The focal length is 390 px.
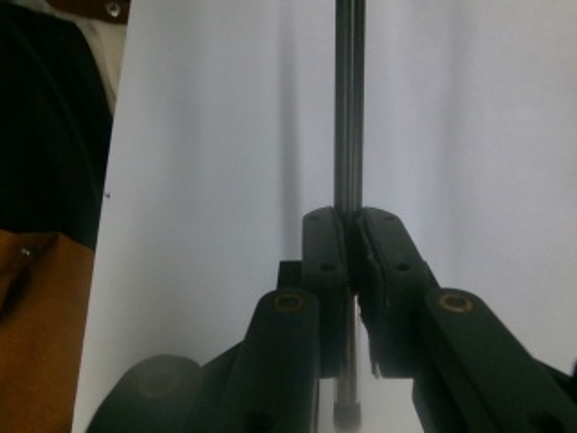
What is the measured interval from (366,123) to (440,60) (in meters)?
0.047

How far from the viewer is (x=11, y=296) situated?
9.68 inches

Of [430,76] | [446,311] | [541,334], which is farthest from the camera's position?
[430,76]

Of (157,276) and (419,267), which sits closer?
(419,267)

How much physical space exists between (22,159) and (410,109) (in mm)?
235

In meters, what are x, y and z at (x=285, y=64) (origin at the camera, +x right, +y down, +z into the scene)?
(-0.001, -0.073, 0.187)

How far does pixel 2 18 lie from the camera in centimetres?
29.1

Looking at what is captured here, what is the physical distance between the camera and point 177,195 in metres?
0.184

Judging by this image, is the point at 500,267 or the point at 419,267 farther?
the point at 500,267

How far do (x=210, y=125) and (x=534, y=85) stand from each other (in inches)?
6.00

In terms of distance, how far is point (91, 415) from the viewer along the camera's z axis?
0.573 feet

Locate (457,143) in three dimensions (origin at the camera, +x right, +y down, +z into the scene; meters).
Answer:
(0.077, -0.033, 0.174)

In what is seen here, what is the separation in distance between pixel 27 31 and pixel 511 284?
0.356 meters

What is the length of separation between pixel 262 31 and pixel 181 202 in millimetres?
92

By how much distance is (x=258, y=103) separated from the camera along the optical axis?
0.186 meters

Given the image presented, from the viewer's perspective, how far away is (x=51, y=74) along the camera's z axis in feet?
0.928

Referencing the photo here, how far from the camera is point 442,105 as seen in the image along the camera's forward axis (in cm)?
17.7

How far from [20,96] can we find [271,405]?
0.292 m

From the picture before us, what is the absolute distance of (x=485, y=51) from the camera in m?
0.178

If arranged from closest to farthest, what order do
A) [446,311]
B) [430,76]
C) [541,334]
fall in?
[446,311] < [541,334] < [430,76]

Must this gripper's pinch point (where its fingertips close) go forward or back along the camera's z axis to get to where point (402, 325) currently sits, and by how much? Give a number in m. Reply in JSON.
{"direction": "back", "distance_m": 0.037}

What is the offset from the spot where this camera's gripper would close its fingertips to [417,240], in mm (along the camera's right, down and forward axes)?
(41, 5, 59)

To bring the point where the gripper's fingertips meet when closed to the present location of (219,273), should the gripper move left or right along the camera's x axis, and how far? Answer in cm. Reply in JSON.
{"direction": "left", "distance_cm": 4.7}

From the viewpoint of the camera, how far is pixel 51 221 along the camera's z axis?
0.261 m

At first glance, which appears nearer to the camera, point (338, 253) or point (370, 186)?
point (338, 253)

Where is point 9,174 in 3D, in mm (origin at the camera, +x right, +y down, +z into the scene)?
(-167, -26, 245)

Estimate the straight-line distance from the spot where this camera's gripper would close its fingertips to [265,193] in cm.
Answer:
7.5
